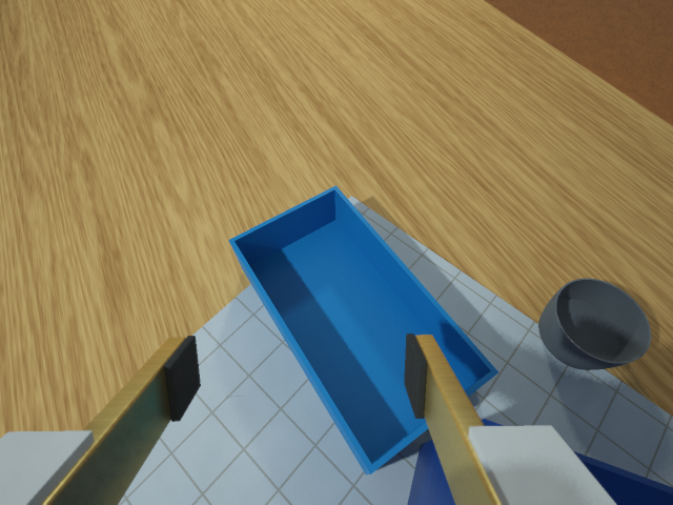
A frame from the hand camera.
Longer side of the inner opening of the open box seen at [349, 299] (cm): 18.2
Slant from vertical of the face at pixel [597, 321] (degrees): 90
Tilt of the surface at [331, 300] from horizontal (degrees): 0
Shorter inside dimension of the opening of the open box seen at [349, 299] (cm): 9.4
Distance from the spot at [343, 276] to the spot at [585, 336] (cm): 19.6
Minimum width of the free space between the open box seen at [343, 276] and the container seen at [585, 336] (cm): 6.4
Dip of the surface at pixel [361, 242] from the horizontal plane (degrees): 89
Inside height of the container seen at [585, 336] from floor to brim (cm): 2.9
